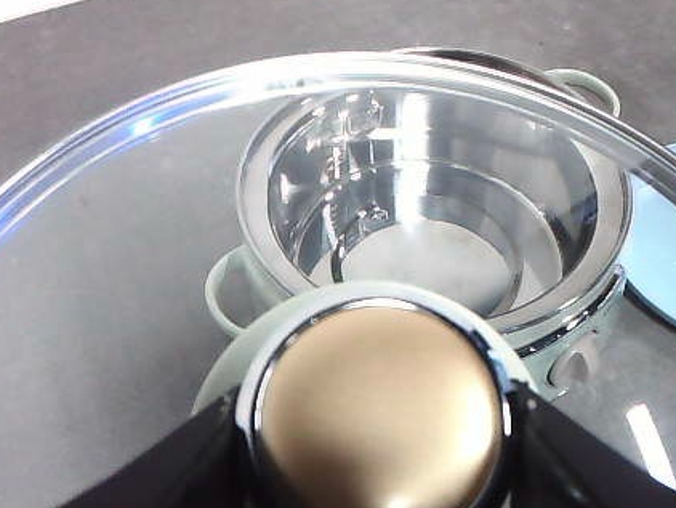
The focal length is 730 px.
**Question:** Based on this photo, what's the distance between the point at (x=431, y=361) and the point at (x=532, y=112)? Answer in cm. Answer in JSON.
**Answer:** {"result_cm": 11.1}

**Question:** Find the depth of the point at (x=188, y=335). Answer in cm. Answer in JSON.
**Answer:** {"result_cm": 53.7}

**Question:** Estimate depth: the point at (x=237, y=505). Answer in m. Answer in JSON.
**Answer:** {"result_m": 0.115}

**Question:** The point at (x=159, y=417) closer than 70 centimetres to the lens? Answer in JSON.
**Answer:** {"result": true}

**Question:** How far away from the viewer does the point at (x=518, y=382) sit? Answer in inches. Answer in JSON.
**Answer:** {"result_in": 4.6}

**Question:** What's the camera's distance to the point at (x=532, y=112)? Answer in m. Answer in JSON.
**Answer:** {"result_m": 0.198}

